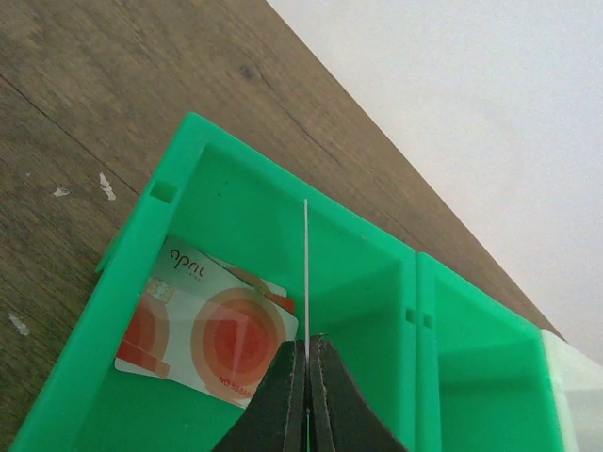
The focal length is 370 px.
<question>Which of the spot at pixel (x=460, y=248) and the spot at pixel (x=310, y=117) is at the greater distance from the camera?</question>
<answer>the spot at pixel (x=460, y=248)</answer>
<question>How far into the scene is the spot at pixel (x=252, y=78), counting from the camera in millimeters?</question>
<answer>274mm</answer>
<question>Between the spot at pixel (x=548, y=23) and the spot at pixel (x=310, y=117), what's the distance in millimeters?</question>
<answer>181mm</answer>
